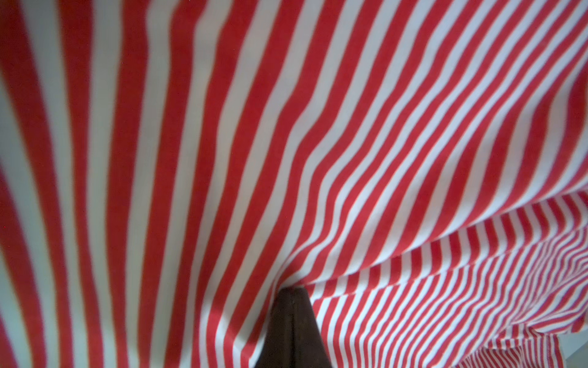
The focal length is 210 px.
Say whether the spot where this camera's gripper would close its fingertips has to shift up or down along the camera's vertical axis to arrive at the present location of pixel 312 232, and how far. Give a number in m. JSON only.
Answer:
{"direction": "up", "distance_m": 0.032}

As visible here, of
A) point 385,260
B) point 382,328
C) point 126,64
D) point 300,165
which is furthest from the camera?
point 382,328

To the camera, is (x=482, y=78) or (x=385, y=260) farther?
(x=385, y=260)

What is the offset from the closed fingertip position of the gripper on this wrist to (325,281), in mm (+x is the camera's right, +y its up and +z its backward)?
(16, 9, -1)

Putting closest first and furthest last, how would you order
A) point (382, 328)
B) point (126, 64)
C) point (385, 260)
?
point (126, 64) → point (385, 260) → point (382, 328)

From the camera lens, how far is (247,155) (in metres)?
0.065

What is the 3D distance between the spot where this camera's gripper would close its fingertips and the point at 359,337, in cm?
6.3

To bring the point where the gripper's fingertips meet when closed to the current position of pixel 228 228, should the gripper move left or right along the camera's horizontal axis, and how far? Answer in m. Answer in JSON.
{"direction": "left", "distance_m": 0.022}

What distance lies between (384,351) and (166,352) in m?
0.135

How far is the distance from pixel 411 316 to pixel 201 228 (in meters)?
0.139

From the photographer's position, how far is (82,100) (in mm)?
50

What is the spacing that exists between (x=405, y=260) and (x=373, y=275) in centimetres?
1.7

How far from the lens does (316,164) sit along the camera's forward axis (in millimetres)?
74

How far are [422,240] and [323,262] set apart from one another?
47 mm

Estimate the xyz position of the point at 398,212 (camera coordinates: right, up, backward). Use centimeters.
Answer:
(4.7, -1.2, -9.2)

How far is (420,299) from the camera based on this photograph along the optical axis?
0.125 metres

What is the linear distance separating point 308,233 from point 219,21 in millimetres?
69

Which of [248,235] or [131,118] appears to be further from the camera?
[248,235]

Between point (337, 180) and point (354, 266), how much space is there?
42 mm

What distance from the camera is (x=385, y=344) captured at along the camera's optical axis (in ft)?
0.451

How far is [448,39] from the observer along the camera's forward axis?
0.063m

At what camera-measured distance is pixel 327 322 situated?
0.109 meters

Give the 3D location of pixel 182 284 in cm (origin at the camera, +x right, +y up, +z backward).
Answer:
(-4.1, -3.5, -7.5)

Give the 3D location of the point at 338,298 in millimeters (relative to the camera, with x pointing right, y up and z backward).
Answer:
(23, -56, -106)

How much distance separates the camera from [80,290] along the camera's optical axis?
0.215 feet

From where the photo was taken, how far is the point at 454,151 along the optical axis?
0.082 m

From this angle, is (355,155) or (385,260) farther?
(385,260)
